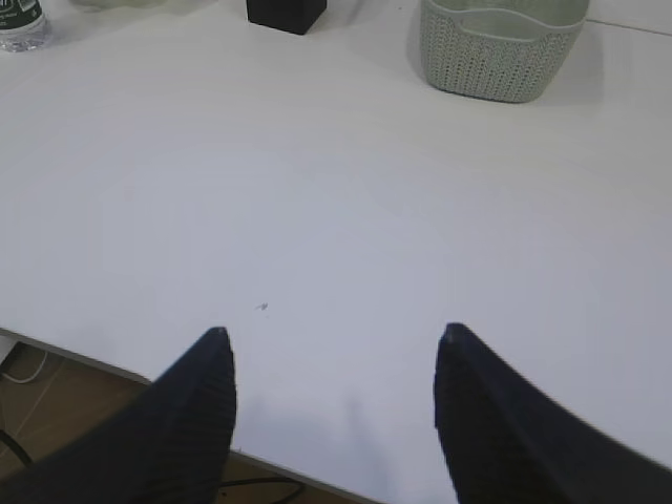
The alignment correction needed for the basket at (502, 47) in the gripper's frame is 16.2 cm right and 3.0 cm up.
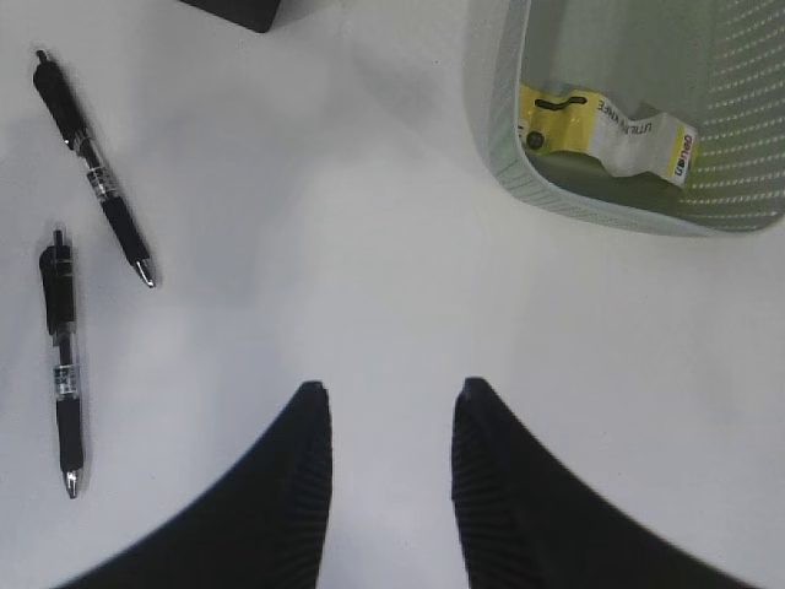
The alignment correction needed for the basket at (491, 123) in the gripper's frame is 6.2 cm right and 0.9 cm up.
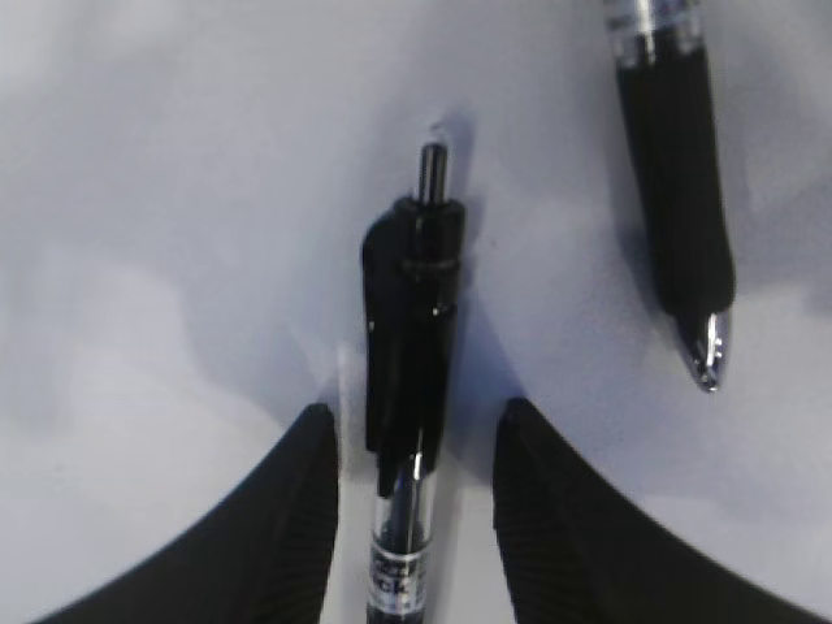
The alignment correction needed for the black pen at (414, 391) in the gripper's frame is 0.0 cm right and 1.3 cm up.
